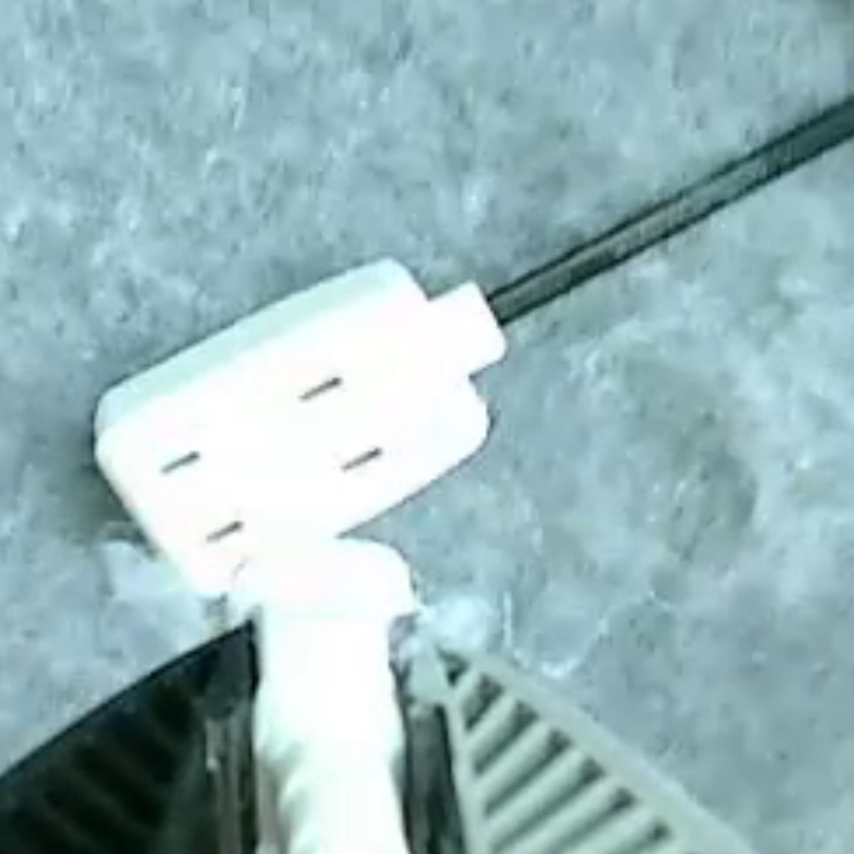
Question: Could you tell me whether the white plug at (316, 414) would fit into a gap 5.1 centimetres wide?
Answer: Yes.

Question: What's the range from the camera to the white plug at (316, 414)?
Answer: 212 millimetres from the camera.

